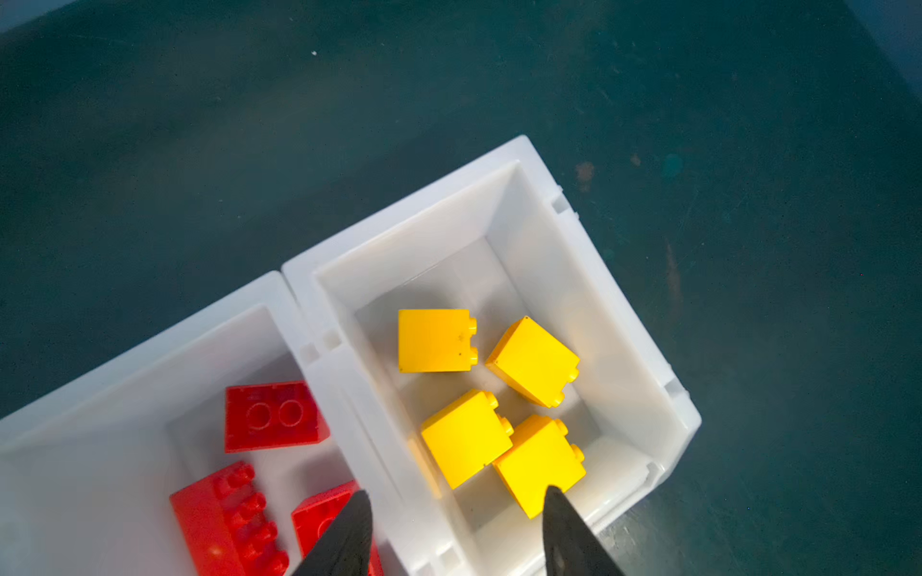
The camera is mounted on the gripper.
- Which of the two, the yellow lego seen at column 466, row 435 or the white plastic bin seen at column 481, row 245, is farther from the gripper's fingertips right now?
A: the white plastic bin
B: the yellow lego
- A
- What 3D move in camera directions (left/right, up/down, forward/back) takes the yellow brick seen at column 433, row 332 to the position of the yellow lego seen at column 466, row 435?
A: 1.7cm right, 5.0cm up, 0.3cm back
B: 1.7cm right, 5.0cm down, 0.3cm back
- B
